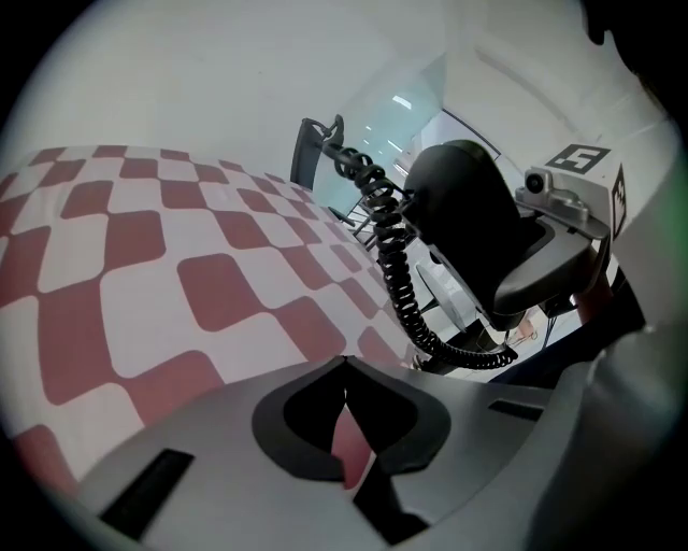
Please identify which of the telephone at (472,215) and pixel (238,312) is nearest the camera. The telephone at (472,215)
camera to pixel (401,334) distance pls Around 309 millimeters
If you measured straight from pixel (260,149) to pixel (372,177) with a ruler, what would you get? Around 1112 millimeters
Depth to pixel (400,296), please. Around 95 millimeters
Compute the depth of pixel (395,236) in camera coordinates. Around 78 millimeters
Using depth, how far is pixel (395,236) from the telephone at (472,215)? Around 39 millimeters
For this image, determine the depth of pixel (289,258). Around 238 millimeters
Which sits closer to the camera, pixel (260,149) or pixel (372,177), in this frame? Pixel (372,177)
